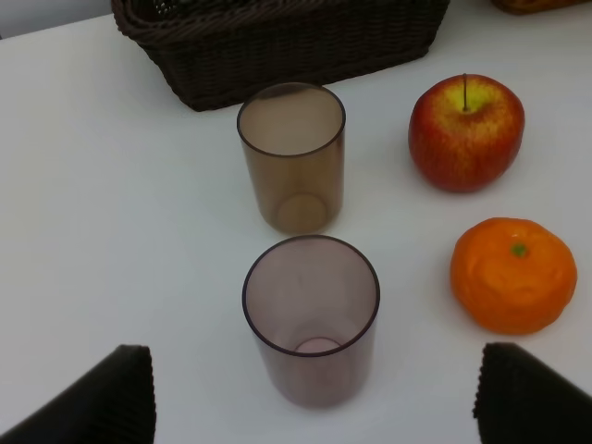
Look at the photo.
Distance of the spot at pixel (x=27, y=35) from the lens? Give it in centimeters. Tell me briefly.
About 58.5 centimeters from the camera.

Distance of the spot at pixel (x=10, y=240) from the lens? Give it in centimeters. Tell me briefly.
About 42.9 centimeters from the camera.

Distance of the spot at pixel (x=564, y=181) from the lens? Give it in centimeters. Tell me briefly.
About 46.4 centimeters from the camera.

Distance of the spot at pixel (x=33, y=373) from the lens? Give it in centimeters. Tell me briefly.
About 37.0 centimeters from the camera.

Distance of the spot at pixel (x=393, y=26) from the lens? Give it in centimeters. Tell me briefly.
About 50.6 centimeters from the camera.

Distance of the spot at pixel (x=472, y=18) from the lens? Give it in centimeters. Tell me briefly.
About 59.1 centimeters from the camera.

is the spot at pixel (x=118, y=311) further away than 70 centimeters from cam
nope

